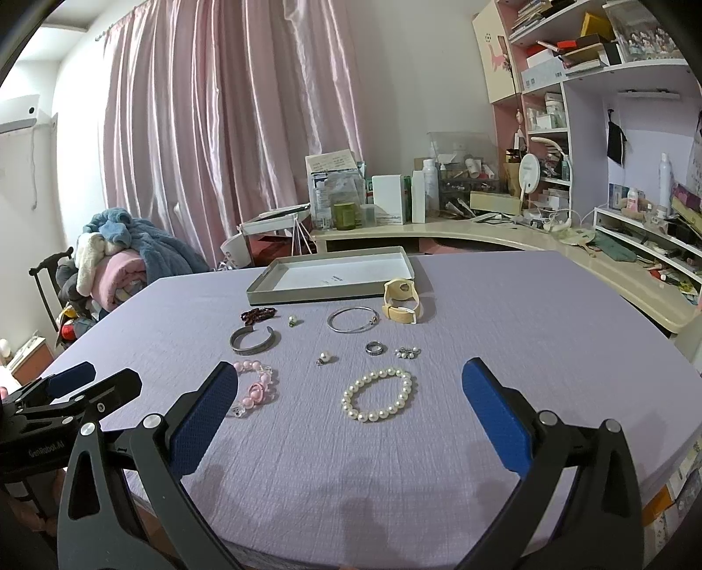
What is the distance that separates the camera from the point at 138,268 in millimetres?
901

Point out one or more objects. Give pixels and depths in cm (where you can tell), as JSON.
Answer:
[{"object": "white pearl bracelet", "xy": [379, 393]}, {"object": "pink bead bracelet", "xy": [254, 391]}, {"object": "ring", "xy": [375, 348]}, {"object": "thin silver bangle", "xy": [352, 318]}, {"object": "cluttered desk", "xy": [504, 238], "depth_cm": 72.5}, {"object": "shallow grey tray", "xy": [259, 294], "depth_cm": 45.3}]

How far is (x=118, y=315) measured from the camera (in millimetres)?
495

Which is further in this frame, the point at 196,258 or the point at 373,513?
the point at 196,258

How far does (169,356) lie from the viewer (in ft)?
1.095

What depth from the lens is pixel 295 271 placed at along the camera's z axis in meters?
0.602

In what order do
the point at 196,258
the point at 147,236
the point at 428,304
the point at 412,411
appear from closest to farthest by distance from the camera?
the point at 412,411
the point at 428,304
the point at 147,236
the point at 196,258

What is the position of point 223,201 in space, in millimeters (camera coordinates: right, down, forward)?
(-611, -403, 1160)

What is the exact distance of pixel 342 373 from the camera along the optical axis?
0.936 feet

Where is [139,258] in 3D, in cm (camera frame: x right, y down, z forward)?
(-91.4, -11.7, 90.6)

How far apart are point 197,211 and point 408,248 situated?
1.067 m

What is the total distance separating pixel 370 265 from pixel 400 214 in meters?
0.459

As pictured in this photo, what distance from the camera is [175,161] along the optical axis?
109.5cm

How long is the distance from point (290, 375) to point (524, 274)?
1.512 feet

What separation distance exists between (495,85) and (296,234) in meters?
1.190

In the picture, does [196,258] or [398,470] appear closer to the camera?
[398,470]

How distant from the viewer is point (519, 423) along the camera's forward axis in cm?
6.1

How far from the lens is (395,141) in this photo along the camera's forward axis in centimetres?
114.8
